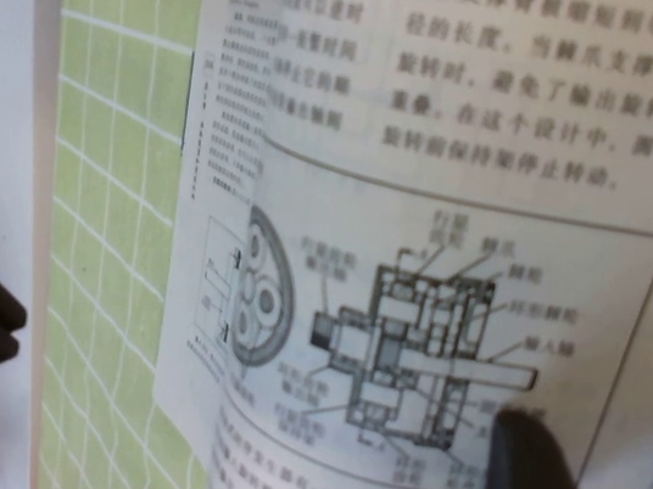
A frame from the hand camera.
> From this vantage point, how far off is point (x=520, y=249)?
Around 4.5 inches
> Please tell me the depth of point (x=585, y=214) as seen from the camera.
Around 4.4 inches
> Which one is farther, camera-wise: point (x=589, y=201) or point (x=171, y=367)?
Point (x=171, y=367)
